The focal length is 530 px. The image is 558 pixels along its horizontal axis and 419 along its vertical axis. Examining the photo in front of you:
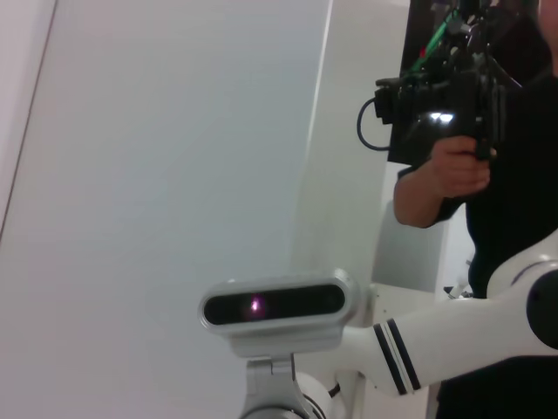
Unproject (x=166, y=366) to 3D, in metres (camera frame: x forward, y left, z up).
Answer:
(0.706, 0.140, -0.204)

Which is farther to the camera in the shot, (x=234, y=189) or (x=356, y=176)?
(x=356, y=176)

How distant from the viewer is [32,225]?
28.39 inches

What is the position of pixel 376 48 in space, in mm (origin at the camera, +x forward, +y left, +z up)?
(2080, -401, 637)

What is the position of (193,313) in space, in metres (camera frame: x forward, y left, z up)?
(0.713, 0.107, -0.137)

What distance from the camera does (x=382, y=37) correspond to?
2.094 meters

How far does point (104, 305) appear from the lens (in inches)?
28.05

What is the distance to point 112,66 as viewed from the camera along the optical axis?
29.26 inches

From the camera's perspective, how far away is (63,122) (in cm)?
73.4

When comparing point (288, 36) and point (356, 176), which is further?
point (356, 176)

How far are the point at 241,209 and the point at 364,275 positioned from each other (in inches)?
54.51

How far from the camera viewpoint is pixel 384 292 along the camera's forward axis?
6.246 feet

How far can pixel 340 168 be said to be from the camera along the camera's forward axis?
6.367 ft

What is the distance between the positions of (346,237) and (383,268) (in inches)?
40.46

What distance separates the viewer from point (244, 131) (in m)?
0.734

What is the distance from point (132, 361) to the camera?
0.706 metres

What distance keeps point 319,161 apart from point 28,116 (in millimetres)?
1257

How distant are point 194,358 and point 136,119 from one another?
33.5 centimetres

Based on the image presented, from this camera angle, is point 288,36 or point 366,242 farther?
point 366,242

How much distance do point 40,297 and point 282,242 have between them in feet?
1.085

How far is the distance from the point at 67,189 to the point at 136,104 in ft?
0.491
